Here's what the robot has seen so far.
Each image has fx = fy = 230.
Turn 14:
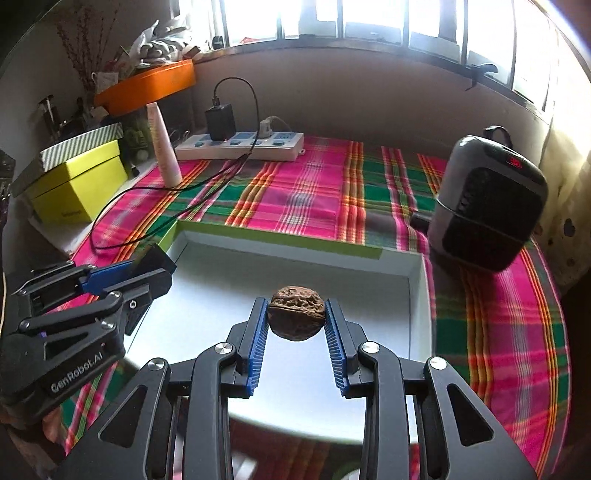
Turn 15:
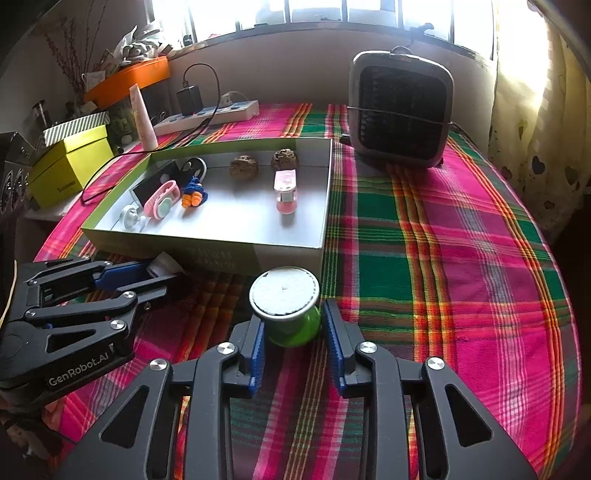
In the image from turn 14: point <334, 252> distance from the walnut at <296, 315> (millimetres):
96
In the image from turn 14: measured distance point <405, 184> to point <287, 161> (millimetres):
190
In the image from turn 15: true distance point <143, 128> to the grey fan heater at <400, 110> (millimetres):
423
